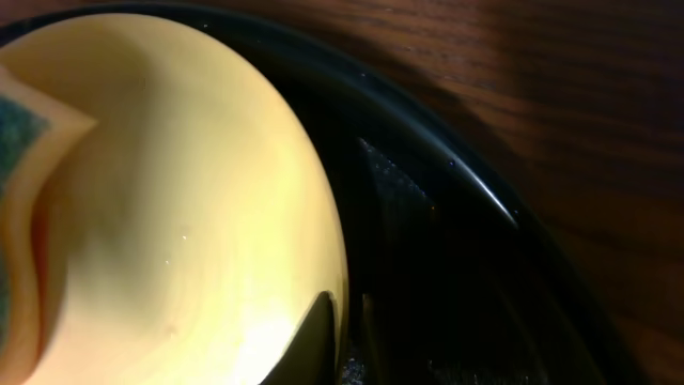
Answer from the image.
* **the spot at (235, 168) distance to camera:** 12.5 cm
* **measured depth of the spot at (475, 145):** 11.4 cm
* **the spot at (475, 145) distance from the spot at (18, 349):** 18.4 cm
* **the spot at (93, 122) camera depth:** 14.0 cm
